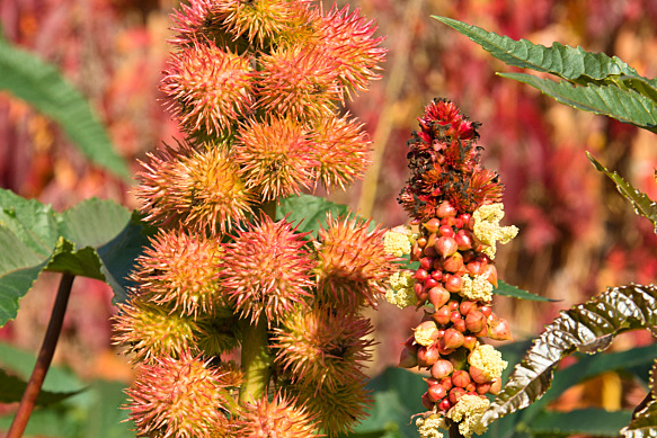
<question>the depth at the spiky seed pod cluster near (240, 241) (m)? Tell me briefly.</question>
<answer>Close to 0.408m.</answer>
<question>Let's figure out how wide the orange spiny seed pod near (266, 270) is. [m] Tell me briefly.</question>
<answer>The orange spiny seed pod near (266, 270): about 0.026m.</answer>
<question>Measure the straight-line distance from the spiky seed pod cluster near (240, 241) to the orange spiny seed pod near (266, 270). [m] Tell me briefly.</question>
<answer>Somewhere around 0.012m.</answer>
